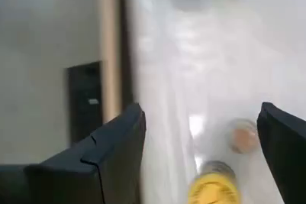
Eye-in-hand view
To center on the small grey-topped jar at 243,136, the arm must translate right.
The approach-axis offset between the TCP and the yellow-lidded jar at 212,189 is three inches.
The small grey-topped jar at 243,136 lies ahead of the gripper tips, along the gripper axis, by five inches.
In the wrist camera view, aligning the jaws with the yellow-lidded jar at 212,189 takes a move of one inch right and five inches down.
